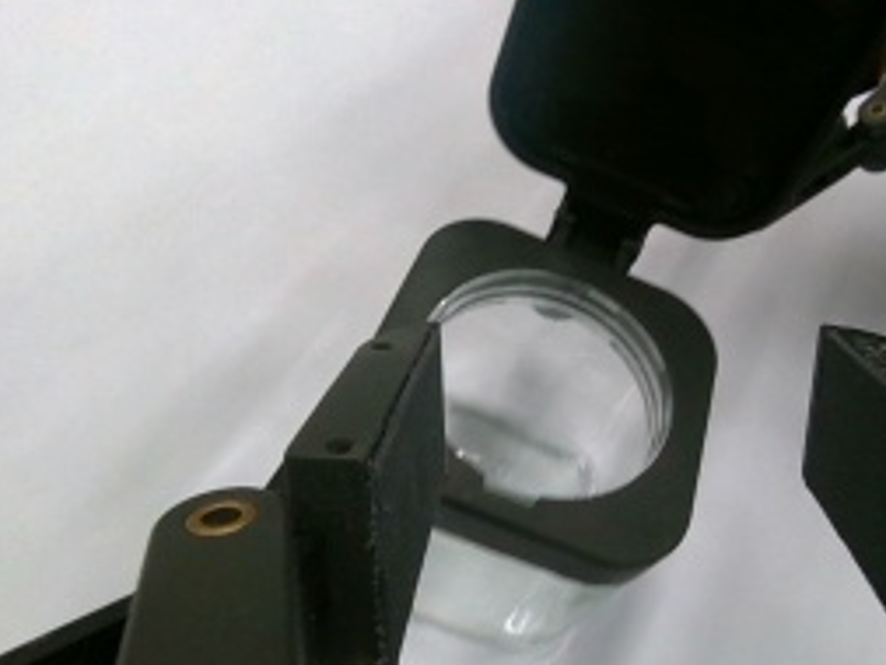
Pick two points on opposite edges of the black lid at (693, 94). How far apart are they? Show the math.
Actual size: about 7.8 cm
Endpoints: (492, 94), (852, 94)
Apparent size = 852 - 492 = 360 px
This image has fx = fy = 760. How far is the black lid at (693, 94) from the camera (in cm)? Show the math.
Distance from the camera = focal length * actual size / apparent size = 760 * 7.8 / 360 = 16.5 cm
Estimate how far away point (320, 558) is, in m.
0.07
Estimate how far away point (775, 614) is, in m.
0.24
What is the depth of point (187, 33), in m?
0.30
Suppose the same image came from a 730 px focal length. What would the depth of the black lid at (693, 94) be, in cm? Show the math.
Distance from the camera = focal length * actual size / apparent size = 730 * 7.8 / 360 = 15.8 cm
